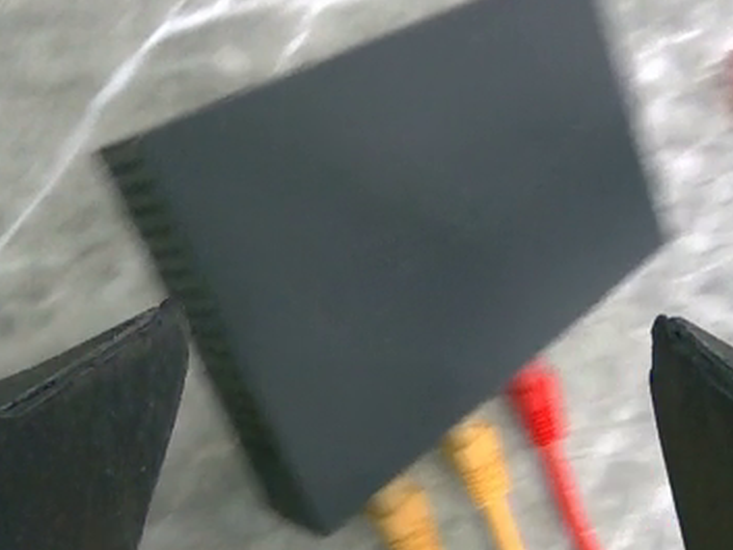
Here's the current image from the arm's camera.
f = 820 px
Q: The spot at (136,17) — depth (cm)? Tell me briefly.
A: The depth of the spot at (136,17) is 18.9cm.
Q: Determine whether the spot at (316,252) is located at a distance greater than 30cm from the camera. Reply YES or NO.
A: NO.
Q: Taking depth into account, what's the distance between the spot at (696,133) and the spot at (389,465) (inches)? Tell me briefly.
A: The real-world distance between the spot at (696,133) and the spot at (389,465) is approximately 8.2in.
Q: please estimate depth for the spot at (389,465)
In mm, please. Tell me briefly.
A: In this image, the depth of the spot at (389,465) is roughly 201mm.
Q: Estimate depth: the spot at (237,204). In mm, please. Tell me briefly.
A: Along the camera's viewing axis, the spot at (237,204) is 176mm out.
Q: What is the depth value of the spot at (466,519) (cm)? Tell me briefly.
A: Measured from the camera, the spot at (466,519) is 24.9cm away.
